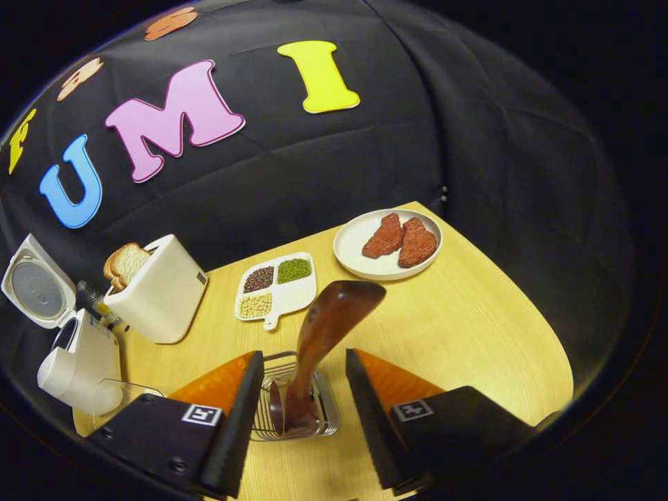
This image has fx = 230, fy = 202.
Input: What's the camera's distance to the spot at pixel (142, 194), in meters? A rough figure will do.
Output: 0.43 meters, roughly.
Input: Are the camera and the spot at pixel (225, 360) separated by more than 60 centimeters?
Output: nope
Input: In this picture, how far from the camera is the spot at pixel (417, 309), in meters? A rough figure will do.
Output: The depth is 0.26 meters.
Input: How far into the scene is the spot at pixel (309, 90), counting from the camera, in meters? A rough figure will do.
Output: Looks like 0.42 meters.
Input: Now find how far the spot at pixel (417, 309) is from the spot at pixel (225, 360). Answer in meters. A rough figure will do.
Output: approx 0.28 meters
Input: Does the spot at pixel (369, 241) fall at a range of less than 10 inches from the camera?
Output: nope
